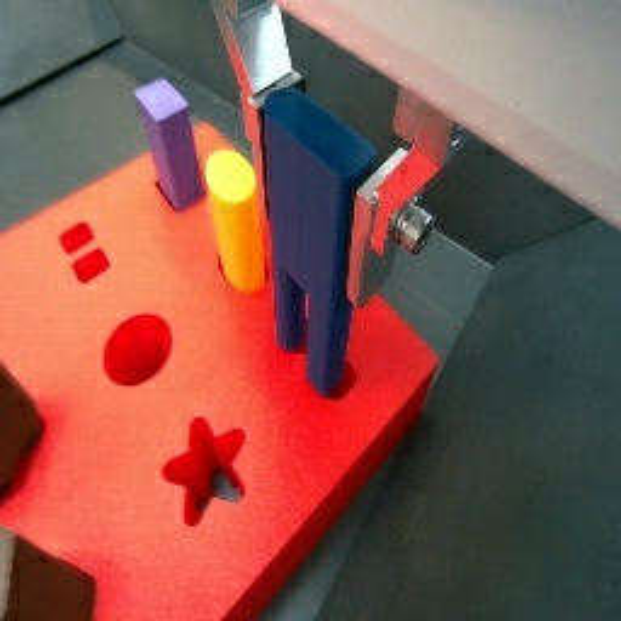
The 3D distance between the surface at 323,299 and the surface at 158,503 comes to 9.8 cm.
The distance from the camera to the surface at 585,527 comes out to 12.6 cm.
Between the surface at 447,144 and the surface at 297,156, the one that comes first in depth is the surface at 447,144.
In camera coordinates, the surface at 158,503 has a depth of 16.2 cm.
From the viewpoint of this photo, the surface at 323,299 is 14.2 cm away.
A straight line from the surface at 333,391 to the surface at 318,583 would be 7.4 cm long.
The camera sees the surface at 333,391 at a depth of 19.0 cm.
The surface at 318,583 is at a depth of 19.1 cm.
